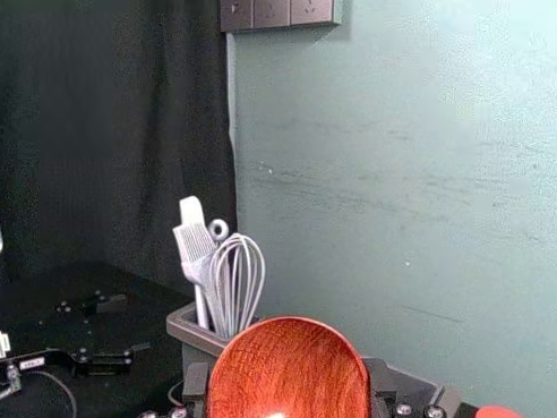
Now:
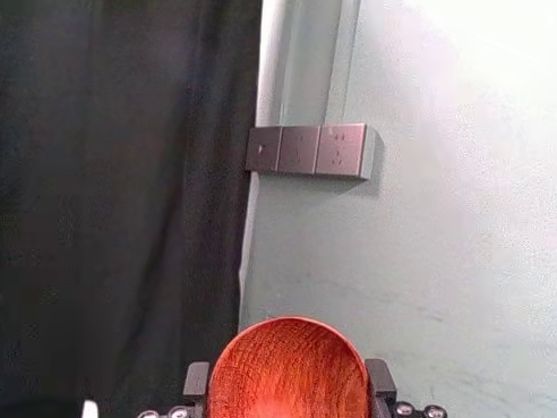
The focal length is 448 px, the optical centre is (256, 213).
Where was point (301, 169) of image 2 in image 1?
[276, 22]
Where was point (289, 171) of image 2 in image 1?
[264, 26]
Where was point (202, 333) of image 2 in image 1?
[204, 189]
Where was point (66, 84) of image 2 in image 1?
out of view
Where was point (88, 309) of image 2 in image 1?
[102, 181]
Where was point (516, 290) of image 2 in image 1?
[472, 102]
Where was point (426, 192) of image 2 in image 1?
[393, 28]
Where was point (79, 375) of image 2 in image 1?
[106, 239]
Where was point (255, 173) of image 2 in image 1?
[230, 35]
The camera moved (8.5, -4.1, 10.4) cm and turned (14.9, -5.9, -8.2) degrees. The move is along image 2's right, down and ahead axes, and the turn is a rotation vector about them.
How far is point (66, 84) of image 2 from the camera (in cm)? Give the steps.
In image 1: out of view, so can't triangulate
Depth: about 73.8 cm
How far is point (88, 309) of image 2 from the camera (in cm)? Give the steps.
In image 1: (102, 181)
Lens distortion: small
Corrected for the turn = (102, 181) rotated by (-14.9, 5.9, 8.2) degrees = (149, 279)
Disparity in x = 149 - 88 = 61 px
Pixels from centre = 149 - 256 = -107 px
Depth = (focal length * move right - pixels from centre * move ahead) / disparity = (448 * 8.5 - (-107) * 10.4) / 61 = (3808 - (-1112.8)) / 61 = 4920.8 / 61 = 80.7 cm
